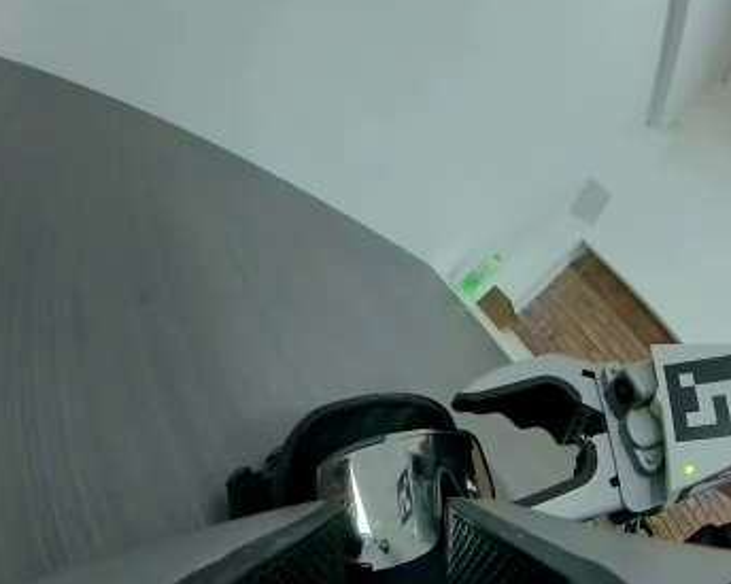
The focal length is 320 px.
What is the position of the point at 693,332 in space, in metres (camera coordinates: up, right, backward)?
(-0.133, 1.634, -1.143)

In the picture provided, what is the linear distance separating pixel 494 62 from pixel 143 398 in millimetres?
860

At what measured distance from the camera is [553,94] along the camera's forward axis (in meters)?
0.807

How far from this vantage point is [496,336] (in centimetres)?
110.3

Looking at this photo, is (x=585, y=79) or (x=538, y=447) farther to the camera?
(x=585, y=79)

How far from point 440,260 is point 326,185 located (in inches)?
24.93

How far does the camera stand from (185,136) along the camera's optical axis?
0.424m

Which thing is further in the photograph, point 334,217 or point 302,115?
point 334,217

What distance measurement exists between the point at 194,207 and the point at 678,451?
409 millimetres

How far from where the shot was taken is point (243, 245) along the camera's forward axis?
0.996 feet

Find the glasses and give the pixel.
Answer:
(402, 489)

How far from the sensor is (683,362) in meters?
0.139

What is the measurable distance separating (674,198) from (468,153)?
54.52 inches

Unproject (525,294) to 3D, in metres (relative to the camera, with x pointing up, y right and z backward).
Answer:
(0.008, 0.887, -1.664)

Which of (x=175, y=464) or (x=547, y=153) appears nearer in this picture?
(x=175, y=464)

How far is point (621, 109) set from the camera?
103.9 cm

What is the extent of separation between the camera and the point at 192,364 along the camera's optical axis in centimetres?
15.6

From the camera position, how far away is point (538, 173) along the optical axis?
3.608ft
